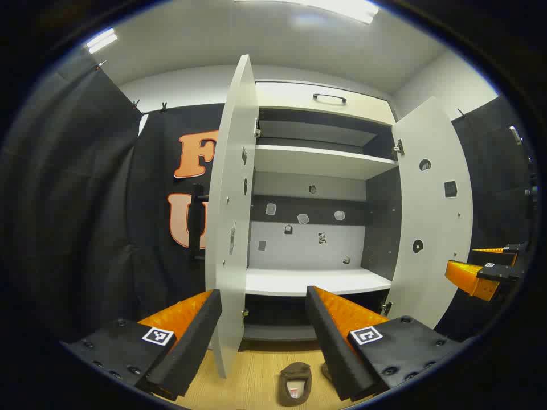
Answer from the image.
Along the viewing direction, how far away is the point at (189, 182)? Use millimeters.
954
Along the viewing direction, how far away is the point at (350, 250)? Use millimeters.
777
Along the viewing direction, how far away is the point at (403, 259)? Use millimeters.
443
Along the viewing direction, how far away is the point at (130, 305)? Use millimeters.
654
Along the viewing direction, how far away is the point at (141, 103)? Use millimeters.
995
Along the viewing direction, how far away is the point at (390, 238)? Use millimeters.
554
